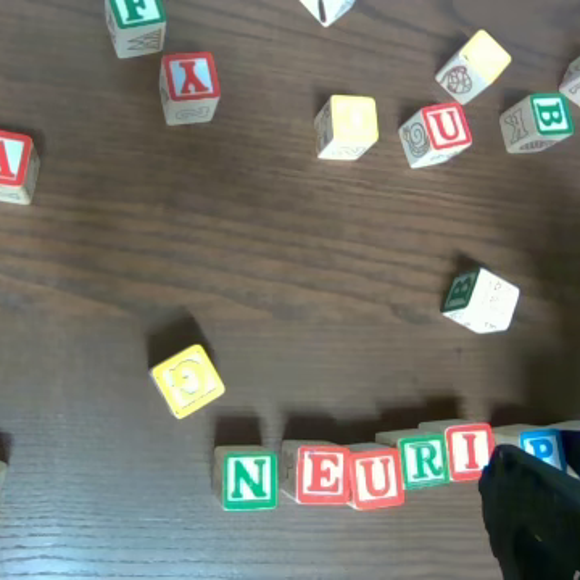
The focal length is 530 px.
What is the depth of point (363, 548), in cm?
31.2
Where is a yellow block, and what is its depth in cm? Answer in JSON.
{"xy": [484, 53], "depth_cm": 34.7}
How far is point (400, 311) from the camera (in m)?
0.341
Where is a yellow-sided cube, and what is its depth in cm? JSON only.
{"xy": [186, 377], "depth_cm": 27.8}
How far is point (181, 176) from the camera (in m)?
0.326
